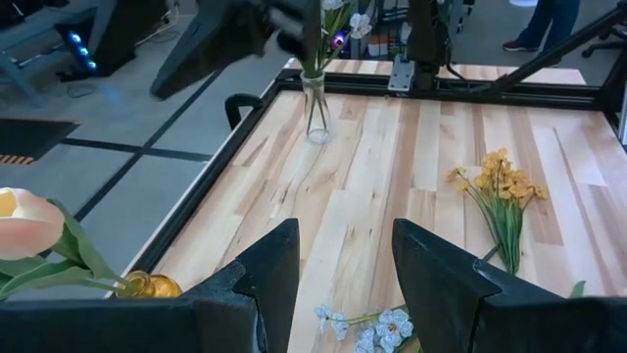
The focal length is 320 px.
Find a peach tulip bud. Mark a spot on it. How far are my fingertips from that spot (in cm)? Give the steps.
Where the fingertips would meet: at (346, 235), depth ~ 11.0 cm
Peach tulip bud: at (31, 217), depth ~ 14.9 cm
Ahead = object depth - fingertip depth = 14.9 - 11.0 = 3.9 cm
Right of the fingertips ~ -14.6 cm
Down from the fingertips ~ -0.1 cm
Straight-line distance = sqrt(ahead**2 + right**2 + down**2) = sqrt(3.9**2 + (-14.6)**2 + (-0.1)**2) = 15.1 cm
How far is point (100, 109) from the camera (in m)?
2.679
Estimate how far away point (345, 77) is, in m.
0.833
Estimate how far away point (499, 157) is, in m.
0.514
